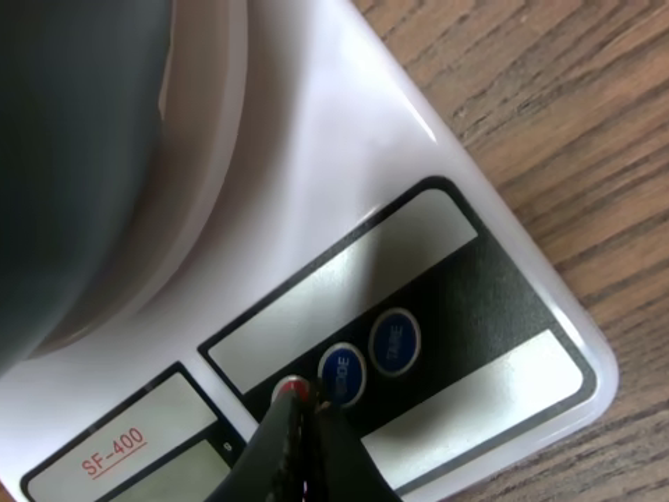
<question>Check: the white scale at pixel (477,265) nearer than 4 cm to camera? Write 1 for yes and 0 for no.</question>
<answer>0</answer>
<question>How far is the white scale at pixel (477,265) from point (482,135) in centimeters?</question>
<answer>About 3.4 cm.</answer>
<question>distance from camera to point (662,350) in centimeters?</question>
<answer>About 10.4 cm.</answer>
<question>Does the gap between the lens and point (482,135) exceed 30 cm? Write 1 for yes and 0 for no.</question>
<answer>0</answer>
